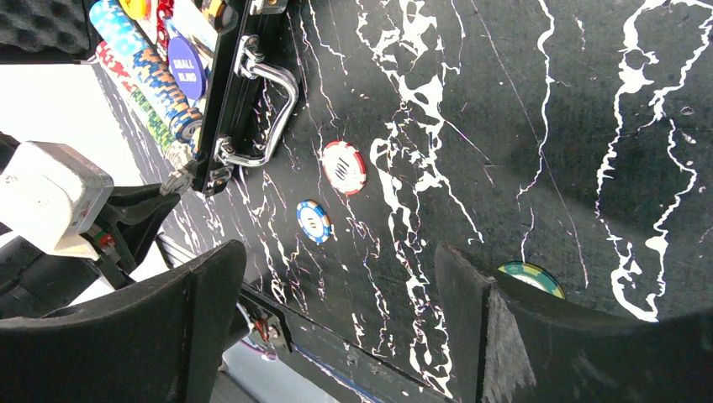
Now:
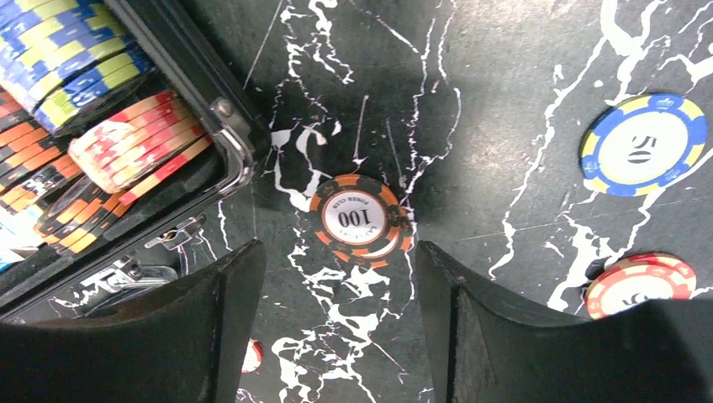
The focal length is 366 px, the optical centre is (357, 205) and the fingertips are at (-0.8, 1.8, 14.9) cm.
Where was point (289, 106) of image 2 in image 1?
out of view
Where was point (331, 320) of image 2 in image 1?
[403, 100]
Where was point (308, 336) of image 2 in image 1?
[391, 130]
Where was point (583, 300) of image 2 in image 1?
out of view
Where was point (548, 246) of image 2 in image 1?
out of view
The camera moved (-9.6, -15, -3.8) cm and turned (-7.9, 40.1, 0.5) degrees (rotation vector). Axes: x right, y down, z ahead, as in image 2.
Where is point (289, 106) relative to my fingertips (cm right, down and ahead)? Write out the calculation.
Match in image 1: out of view, so can't triangulate
Depth by eye ≈ 14.2 cm
Right of the camera = (x - centre x) · depth / focal length = (289 - 357) · 14.2 / 366 = -2.6 cm
Down from the camera = (y - centre y) · depth / focal length = (106 - 205) · 14.2 / 366 = -3.8 cm
From the fingertips = (right, down, depth) - fingertips = (-2.6, -3.8, 14.2) - (-0.8, 1.8, 14.9) = (-1.8, -5.6, -0.7) cm
Between the fingers? no
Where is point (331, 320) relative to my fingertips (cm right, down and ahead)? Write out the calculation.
Match in image 1: (403, 100)
Lens distortion: small
Corrected for the turn = (403, 100) rotated by (7.9, -40.1, -0.5) degrees = (112, 15)
Disparity in y = 15 - 320 = -305 px
Pixels from centre = 15 - 205 = -190 px
Depth = (focal length · move down - pixels from centre · move ahead) / disparity = (366 · (-15) - (-190) · (-3.8)) / (-305) = (-5490 - 722) / (-305) = -6212 / (-305) = 20.4 cm
Right of the camera = (x - centre x) · depth / focal length = (331 - 357) · 20.4 / 366 = -1.4 cm
Down from the camera = (y - centre y) · depth / focal length = (320 - 205) · 20.4 / 366 = 6.4 cm
From the fingertips = (right, down, depth) - fingertips = (-1.4, 6.4, 20.4) - (-0.8, 1.8, 14.9) = (-0.6, 4.6, 5.5) cm
Between the fingers? no
